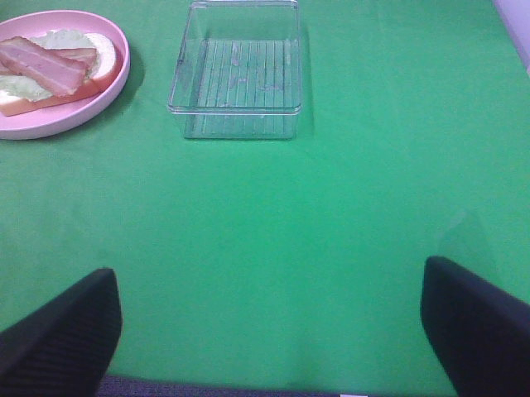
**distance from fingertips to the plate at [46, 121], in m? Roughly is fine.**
0.39

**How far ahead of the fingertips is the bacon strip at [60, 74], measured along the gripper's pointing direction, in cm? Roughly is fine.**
38

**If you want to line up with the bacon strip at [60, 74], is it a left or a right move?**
left

